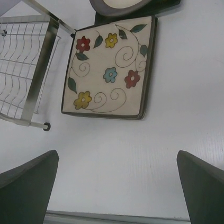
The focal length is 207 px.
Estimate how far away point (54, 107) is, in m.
0.548
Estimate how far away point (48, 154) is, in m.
0.131
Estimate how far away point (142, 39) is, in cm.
40.4
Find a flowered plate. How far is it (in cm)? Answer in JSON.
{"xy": [109, 66], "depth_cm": 44.2}
